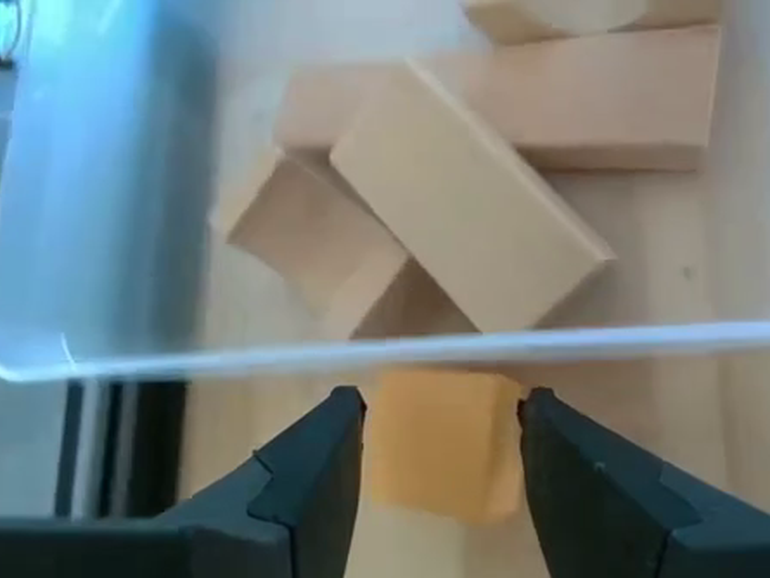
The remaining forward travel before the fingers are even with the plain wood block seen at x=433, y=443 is 1.0 centimeters.
